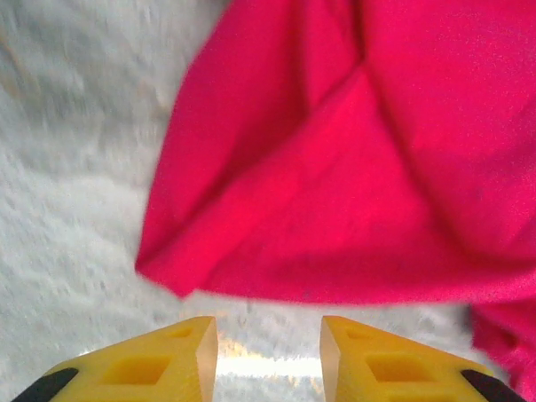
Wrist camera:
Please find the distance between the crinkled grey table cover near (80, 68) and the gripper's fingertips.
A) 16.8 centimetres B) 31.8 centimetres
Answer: A)
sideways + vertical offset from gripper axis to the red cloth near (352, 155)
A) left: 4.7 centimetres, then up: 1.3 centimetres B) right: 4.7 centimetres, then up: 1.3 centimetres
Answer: B)
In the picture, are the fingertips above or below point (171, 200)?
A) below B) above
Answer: A)
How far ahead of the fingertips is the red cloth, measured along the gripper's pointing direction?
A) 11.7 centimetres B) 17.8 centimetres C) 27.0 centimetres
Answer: A)
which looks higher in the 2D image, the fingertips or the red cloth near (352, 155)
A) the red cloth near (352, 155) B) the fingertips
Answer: A)
